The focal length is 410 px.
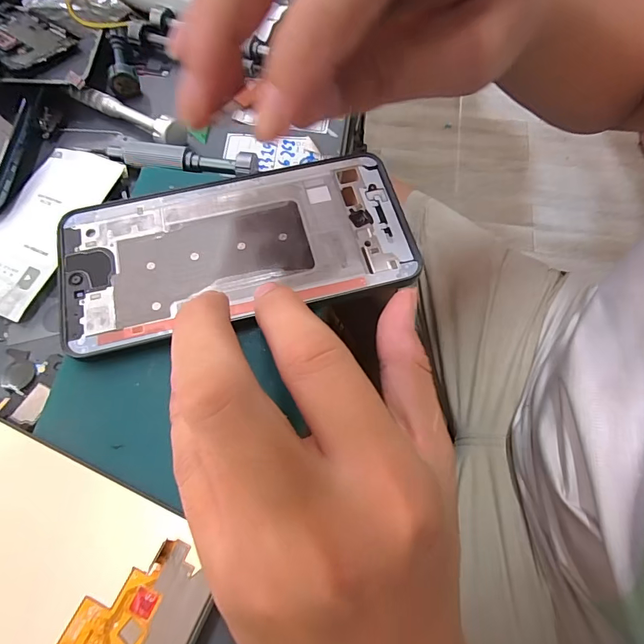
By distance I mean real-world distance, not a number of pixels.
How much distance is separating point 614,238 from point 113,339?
123.7 cm

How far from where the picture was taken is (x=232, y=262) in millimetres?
188

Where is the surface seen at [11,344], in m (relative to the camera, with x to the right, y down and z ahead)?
(-0.150, 0.011, 0.197)

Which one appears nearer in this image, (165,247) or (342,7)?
(342,7)

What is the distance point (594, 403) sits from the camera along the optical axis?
0.952 feet

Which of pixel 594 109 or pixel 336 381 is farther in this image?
pixel 594 109

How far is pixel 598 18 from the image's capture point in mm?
226

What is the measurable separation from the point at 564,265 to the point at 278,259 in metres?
1.044

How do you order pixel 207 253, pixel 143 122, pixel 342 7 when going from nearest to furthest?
pixel 342 7, pixel 207 253, pixel 143 122

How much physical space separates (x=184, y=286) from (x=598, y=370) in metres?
0.288

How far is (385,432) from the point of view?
118 millimetres

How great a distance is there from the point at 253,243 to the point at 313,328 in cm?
8.3

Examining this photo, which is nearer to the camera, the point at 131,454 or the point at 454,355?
the point at 131,454

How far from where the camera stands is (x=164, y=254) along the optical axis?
0.622 ft

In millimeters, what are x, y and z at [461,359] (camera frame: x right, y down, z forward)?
(150, 40, 436)

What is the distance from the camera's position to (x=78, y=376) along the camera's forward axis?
0.173 meters

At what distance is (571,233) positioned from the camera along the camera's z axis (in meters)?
1.063

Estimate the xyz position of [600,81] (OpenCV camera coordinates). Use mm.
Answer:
(189, -163, 275)

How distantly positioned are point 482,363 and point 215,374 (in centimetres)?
37.9

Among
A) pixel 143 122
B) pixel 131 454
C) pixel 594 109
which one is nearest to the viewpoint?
pixel 131 454

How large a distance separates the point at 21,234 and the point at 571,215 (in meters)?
1.227

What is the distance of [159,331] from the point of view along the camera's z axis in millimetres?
175

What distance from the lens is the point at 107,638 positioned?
13.4 centimetres
